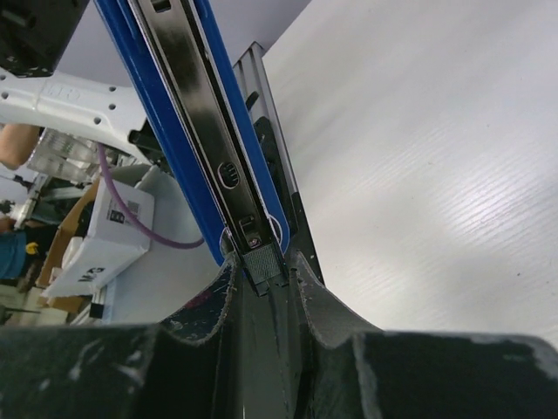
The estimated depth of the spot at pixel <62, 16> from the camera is 19.9 cm.
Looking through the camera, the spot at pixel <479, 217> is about 22.5 cm away.
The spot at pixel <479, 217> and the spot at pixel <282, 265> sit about 16.3 cm from each other.
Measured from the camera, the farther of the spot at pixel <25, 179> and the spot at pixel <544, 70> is the spot at pixel <25, 179>.
